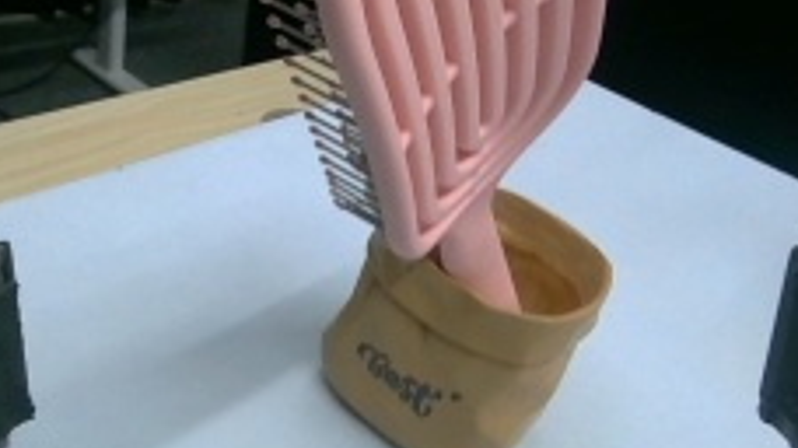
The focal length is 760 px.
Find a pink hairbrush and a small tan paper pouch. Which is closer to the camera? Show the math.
Pink hairbrush: at (435, 15), depth ≈ 14.5 cm
Small tan paper pouch: at (446, 365), depth ≈ 23.9 cm
Compare the depths: 14.5 < 23.9
Closer to the camera: pink hairbrush
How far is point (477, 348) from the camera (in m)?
0.23
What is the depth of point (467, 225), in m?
0.22
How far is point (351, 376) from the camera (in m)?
0.27
